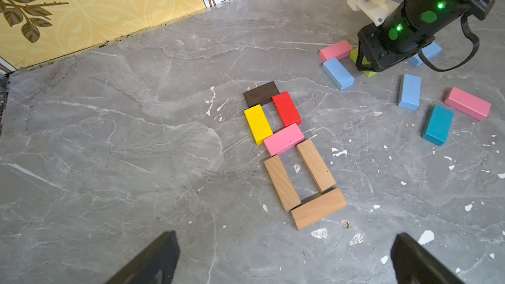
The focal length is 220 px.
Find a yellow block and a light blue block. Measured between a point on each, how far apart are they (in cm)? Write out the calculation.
Yellow block: pixel (256, 117), depth ≈ 36.8 cm
Light blue block: pixel (334, 69), depth ≈ 40.9 cm
Offset in the image plane ≈ 16.4 cm
Depth offset = 40.9 - 36.8 = 4.1 cm
Straight-line distance = √(offset in the image plane² + depth offset²) = √(16.4² + 4.1²) = 16.9 cm
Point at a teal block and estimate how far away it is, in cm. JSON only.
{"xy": [439, 121], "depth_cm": 34.8}
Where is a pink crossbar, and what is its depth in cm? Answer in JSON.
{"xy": [459, 99], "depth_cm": 36.5}
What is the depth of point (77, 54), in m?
0.48
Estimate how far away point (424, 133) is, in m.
0.35
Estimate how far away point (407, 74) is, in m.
0.40
